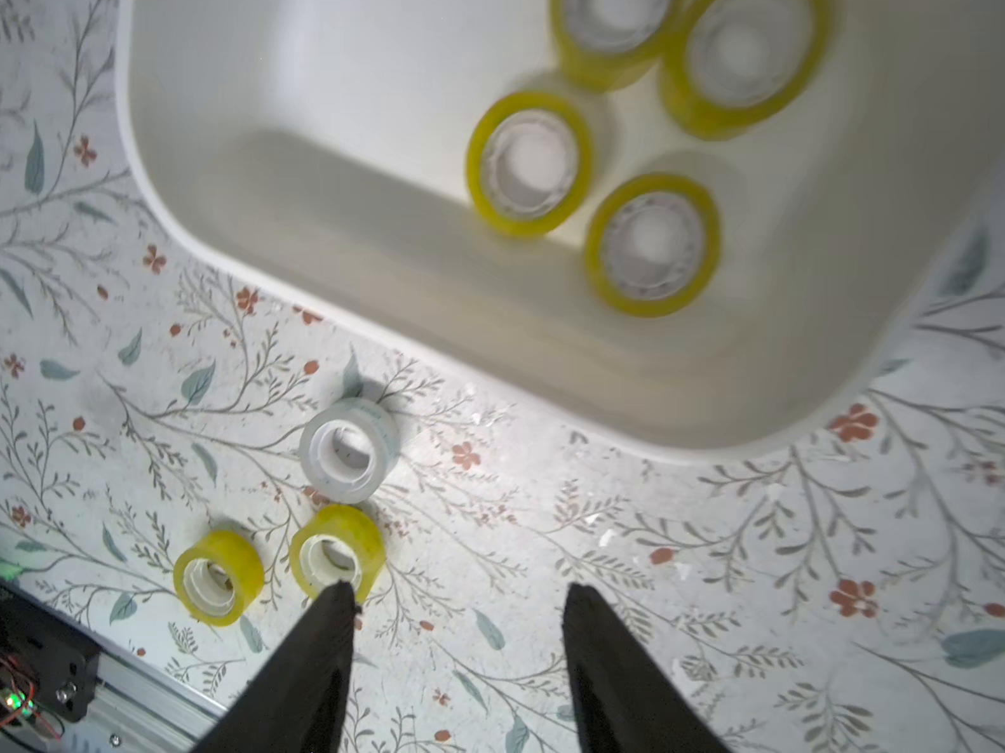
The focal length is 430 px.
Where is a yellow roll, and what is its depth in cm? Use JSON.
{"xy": [530, 116], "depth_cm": 15.9}
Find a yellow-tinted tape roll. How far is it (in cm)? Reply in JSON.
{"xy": [217, 571], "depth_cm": 25.0}
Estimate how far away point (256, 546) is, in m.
0.256
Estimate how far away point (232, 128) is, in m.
0.178
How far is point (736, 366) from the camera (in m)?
0.167
